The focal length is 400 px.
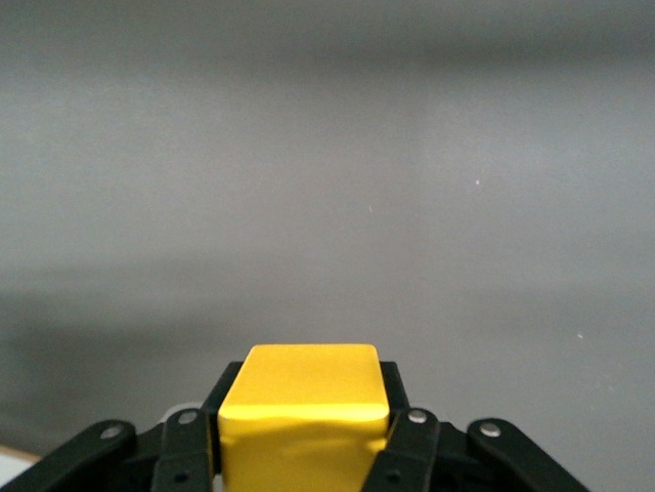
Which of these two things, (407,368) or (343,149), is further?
(407,368)

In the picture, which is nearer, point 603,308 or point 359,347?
point 359,347

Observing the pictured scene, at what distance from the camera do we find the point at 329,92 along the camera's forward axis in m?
0.427

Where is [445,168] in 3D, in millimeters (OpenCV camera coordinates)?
(129, -88, 442)

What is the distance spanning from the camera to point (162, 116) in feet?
1.423

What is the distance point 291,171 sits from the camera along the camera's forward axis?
44.5cm

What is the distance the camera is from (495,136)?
435mm

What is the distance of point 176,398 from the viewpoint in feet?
1.654

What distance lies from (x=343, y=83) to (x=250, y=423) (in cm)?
38.9

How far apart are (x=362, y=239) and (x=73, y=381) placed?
0.410 m

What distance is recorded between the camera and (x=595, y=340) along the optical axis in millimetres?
483

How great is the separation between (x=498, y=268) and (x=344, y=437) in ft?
1.329

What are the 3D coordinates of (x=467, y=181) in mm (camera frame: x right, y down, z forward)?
(154, -74, 445)

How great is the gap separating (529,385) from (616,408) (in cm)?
11.8

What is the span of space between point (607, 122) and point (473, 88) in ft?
0.504

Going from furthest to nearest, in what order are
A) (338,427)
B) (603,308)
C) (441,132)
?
(603,308) → (441,132) → (338,427)

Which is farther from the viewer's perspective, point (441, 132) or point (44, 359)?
point (44, 359)

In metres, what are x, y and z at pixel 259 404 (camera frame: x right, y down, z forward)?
(-0.020, 0.045, 0.114)

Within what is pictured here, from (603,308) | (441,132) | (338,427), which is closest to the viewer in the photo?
(338,427)

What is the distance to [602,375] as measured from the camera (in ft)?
1.614

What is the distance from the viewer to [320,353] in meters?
0.149

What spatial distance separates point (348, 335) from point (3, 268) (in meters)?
0.423

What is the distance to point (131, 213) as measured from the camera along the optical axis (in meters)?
0.456
